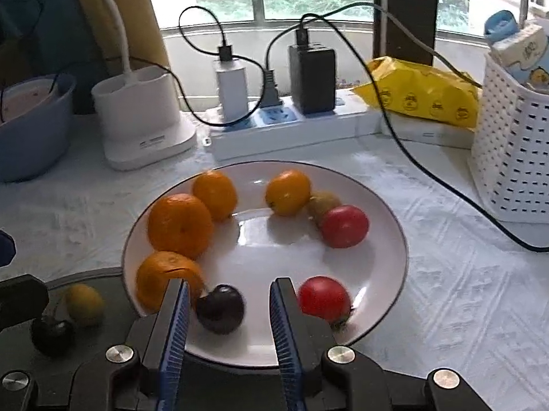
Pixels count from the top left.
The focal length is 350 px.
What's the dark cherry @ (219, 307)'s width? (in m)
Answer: Maybe 0.027 metres.
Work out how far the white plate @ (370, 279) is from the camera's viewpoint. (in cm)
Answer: 19.8 centimetres or so.
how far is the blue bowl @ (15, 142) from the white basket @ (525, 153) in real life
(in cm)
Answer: I'd say 44.5 centimetres.
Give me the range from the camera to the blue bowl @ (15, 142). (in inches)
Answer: It's 12.1 inches away.
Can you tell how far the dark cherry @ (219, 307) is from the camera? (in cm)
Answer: Estimated at 17.9 centimetres.
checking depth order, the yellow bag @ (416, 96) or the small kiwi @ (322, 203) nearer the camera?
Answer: I'd say the small kiwi.
